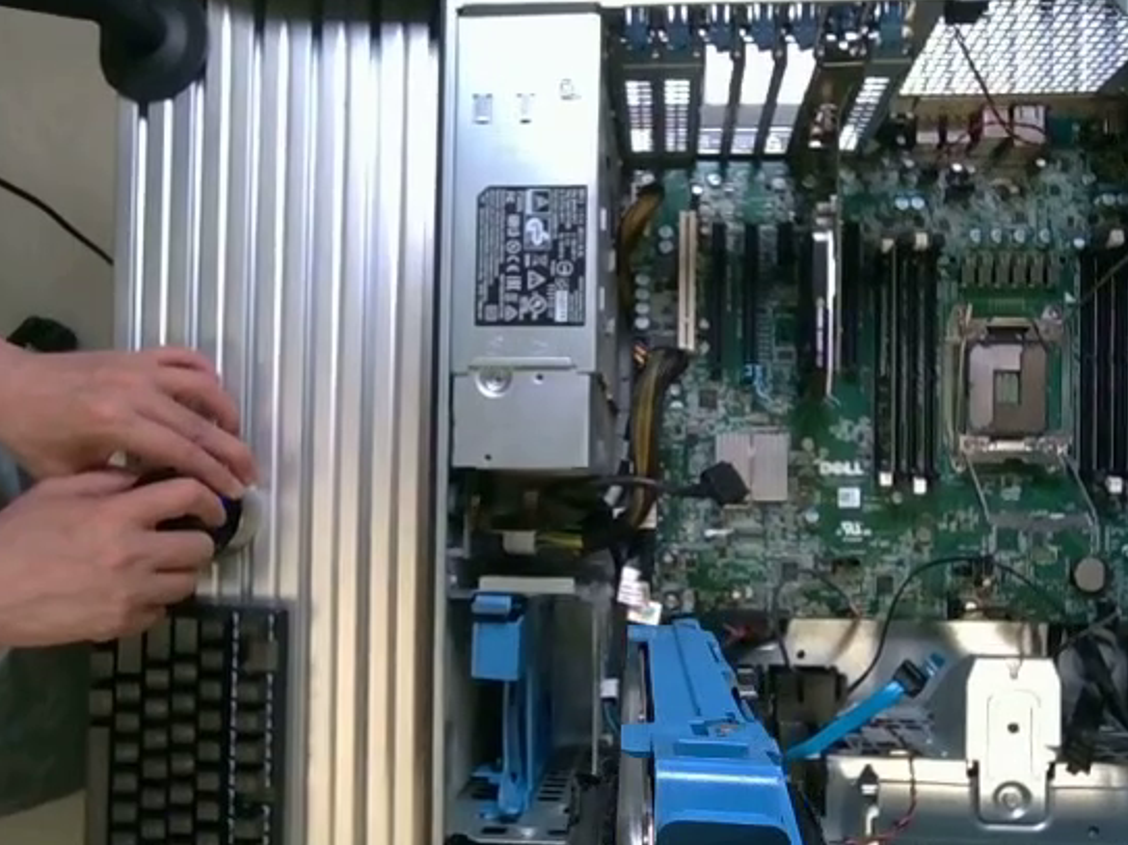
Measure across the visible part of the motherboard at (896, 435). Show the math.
Physical span ~ 27.2 cm
Opposite edges: (896, 154), (896, 590)
Span in pixels = 590 - 154 = 436 px
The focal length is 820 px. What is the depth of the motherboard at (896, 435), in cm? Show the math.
Depth = focal length * physical span / span in pixels = 820 * 27.2 / 436 = 51.2 cm
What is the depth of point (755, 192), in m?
0.515
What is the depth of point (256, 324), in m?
0.559
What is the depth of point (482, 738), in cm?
43.7
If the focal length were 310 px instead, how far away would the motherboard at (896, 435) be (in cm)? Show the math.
Depth = focal length * physical span / span in pixels = 310 * 27.2 / 436 = 19.3 cm
